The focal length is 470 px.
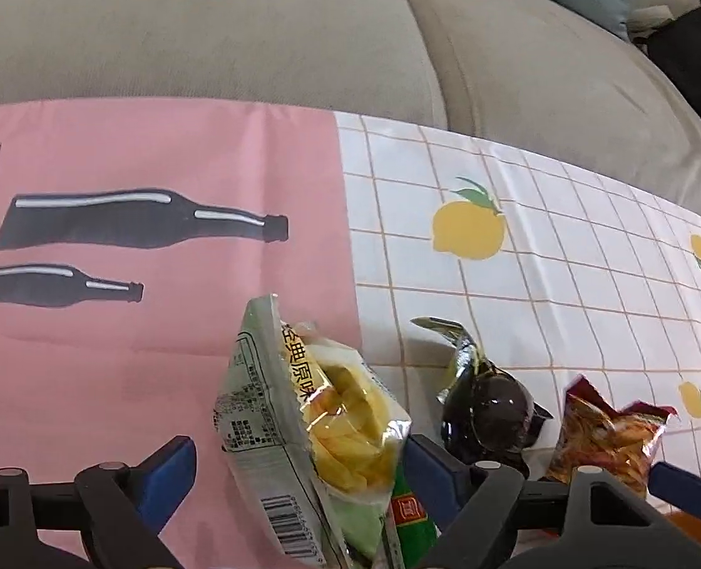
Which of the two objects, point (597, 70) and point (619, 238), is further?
point (597, 70)

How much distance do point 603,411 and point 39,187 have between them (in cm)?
34.2

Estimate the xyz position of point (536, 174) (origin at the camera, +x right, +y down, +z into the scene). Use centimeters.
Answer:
(16.2, -9.8, 37.5)

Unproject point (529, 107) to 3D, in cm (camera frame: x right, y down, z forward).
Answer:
(19.4, -19.2, 45.0)

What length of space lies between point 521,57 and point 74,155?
19.83 inches

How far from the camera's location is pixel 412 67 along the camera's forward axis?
0.43m

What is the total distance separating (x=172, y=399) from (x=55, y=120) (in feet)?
0.77

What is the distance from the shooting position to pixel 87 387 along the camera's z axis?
0.613 ft

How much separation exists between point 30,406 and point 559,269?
33.9cm

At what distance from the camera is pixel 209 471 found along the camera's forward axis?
0.18 m

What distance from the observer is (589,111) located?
0.48m

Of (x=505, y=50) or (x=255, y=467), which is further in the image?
(x=505, y=50)

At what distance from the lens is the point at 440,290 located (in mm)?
273

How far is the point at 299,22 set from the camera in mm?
413

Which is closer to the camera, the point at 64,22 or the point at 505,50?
the point at 64,22

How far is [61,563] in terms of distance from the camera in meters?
0.05

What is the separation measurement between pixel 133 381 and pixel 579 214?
356 mm

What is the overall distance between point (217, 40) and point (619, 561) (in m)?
0.44

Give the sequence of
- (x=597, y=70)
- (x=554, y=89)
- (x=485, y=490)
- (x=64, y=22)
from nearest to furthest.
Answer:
(x=485, y=490) < (x=64, y=22) < (x=554, y=89) < (x=597, y=70)

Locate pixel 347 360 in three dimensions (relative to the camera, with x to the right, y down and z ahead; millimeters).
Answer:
(-1, 25, 152)

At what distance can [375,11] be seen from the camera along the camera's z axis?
0.48 meters

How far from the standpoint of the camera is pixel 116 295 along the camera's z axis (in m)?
0.22

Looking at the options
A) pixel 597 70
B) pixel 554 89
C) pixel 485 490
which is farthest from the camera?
pixel 597 70
